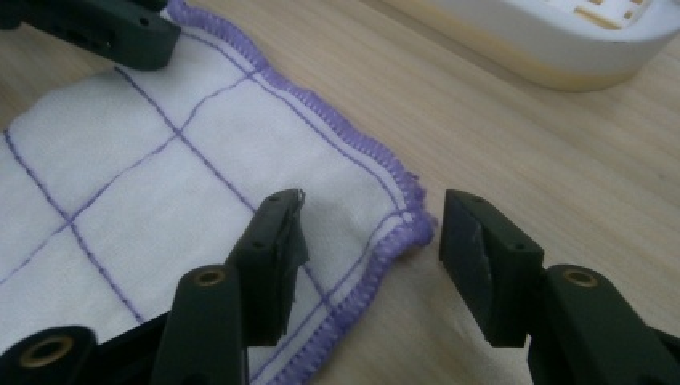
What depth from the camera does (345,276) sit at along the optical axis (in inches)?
4.42

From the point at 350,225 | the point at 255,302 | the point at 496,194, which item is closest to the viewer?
the point at 255,302

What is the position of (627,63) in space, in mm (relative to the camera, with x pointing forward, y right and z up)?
(117, 98, 44)

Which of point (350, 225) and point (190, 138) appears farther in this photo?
point (190, 138)

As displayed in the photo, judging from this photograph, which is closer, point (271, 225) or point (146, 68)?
point (271, 225)

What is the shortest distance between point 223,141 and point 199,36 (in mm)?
56

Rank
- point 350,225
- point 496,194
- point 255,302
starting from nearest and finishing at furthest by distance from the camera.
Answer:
point 255,302
point 350,225
point 496,194

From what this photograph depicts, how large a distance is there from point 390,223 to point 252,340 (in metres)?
0.053

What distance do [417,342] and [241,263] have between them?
0.065 meters

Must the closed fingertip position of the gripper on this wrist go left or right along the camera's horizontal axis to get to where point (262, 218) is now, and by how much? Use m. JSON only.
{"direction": "left", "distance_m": 0.027}

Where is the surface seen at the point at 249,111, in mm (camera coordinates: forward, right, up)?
(138, -35, 33)

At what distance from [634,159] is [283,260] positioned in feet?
0.414

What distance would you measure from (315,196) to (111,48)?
0.105 metres

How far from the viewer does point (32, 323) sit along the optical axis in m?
0.116

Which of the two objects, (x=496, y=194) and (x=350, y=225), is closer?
(x=350, y=225)

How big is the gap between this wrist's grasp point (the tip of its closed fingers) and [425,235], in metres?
0.020

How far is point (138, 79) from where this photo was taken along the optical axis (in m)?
0.148

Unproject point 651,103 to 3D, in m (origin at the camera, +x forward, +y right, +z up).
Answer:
(0.127, 0.115, 0.033)

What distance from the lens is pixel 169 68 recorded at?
0.149m

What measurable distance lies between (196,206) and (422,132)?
8.7 centimetres

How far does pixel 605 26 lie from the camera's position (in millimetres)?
123

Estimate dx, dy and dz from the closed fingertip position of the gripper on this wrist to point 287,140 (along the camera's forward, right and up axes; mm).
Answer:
(5, -26, 26)

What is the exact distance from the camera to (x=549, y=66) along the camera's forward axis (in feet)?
0.404

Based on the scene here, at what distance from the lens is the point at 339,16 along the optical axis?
0.153 m

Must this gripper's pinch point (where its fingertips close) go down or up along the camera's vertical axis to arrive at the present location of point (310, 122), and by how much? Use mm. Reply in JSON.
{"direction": "up", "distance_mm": 35}

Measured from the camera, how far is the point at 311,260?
0.099 metres

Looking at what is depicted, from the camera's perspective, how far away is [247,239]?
0.073 m
